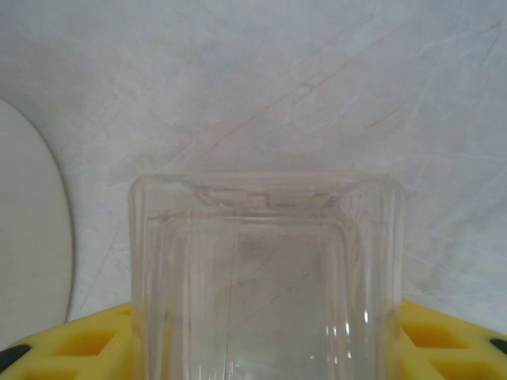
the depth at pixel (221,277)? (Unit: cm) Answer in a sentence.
From where the picture was taken, pixel (221,277) is about 13.1 cm away.

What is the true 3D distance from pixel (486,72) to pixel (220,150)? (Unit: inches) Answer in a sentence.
Pixel (486,72) and pixel (220,150) are 4.4 in apart.

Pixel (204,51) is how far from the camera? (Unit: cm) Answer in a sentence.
Pixel (204,51) sits 15.2 cm from the camera.

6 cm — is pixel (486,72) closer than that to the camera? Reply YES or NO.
NO

